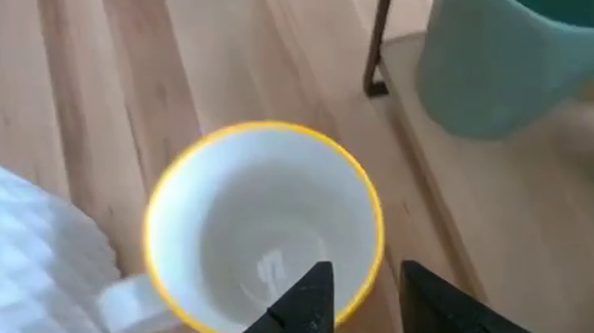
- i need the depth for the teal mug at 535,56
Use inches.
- That's 5.8 inches.
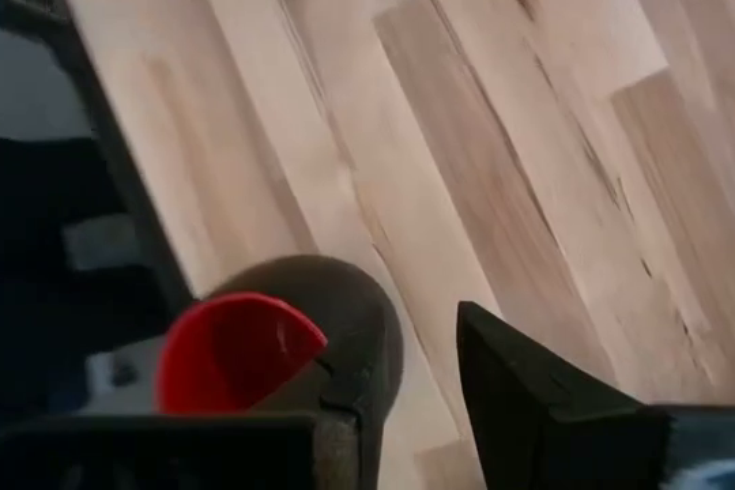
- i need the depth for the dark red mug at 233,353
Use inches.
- That's 9.3 inches.
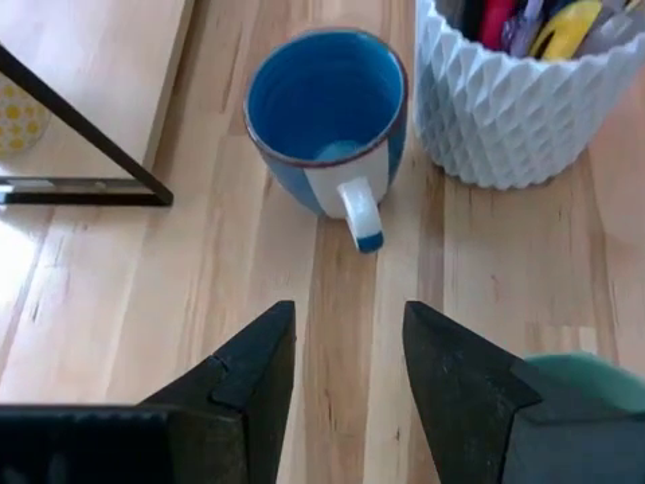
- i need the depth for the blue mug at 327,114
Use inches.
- That's 11.2 inches.
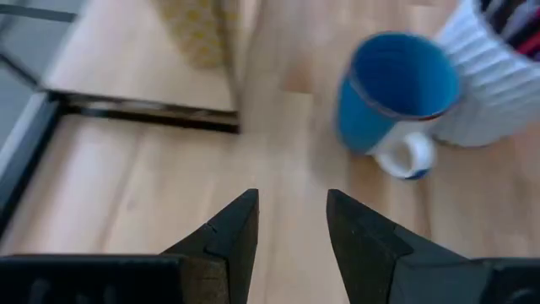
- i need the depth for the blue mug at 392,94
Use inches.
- That's 10.8 inches.
